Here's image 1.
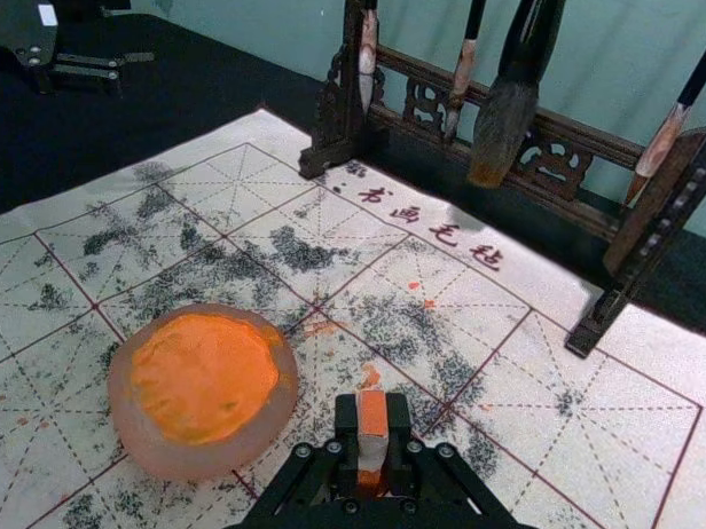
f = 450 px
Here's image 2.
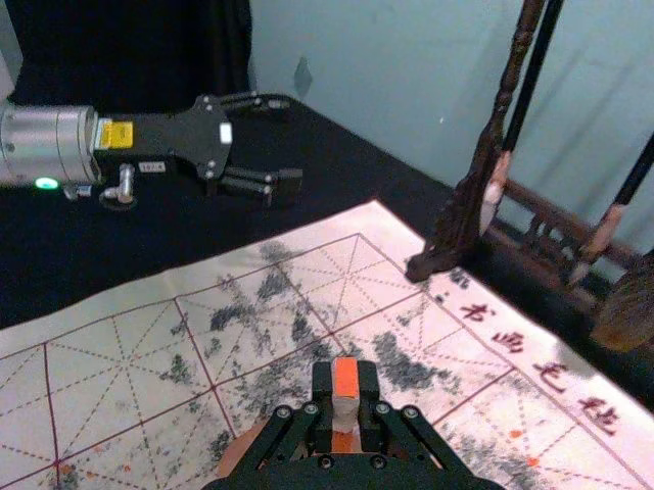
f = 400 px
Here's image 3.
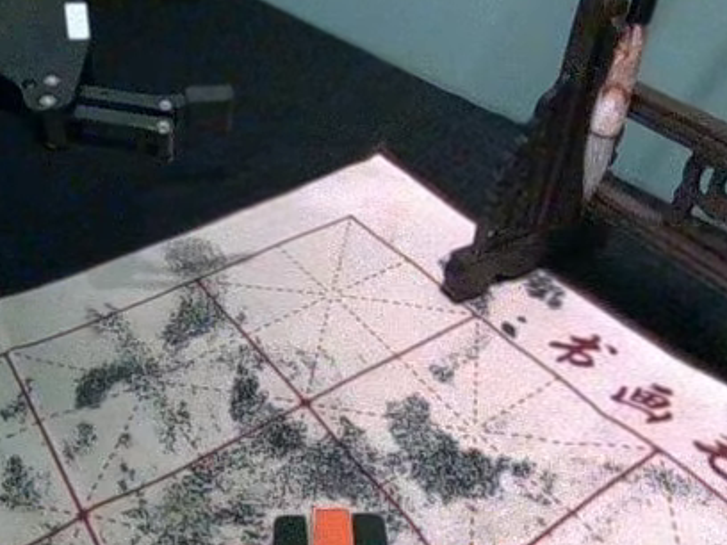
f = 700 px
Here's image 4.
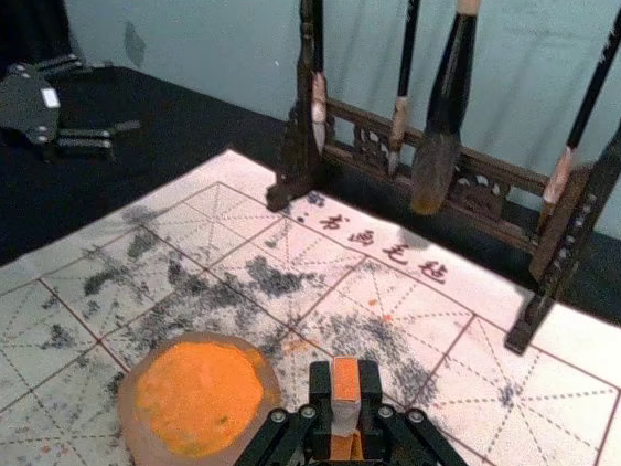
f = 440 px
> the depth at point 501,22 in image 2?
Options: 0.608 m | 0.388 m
0.388 m
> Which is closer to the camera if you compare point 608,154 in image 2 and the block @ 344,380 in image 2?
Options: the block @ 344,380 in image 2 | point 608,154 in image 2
the block @ 344,380 in image 2
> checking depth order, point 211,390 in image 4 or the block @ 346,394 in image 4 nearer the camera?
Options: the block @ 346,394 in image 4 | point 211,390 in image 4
the block @ 346,394 in image 4
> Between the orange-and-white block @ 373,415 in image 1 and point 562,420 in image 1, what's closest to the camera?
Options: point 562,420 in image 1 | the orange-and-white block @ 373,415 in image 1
the orange-and-white block @ 373,415 in image 1
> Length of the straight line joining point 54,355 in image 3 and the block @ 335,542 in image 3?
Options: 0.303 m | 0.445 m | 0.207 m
0.207 m
